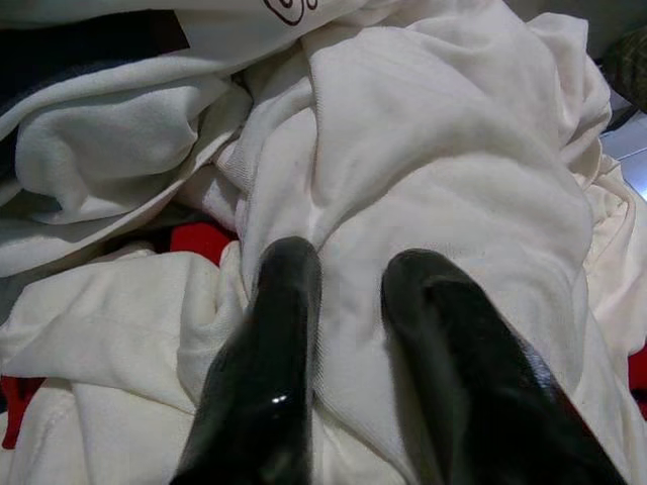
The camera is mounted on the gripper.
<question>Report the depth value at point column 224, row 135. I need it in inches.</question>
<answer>5.3 inches</answer>
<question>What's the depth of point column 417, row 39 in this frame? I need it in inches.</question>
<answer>6.2 inches</answer>
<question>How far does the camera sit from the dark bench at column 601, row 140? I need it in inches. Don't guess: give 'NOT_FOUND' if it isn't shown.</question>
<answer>NOT_FOUND</answer>
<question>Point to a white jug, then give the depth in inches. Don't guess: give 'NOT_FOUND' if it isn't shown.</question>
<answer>NOT_FOUND</answer>
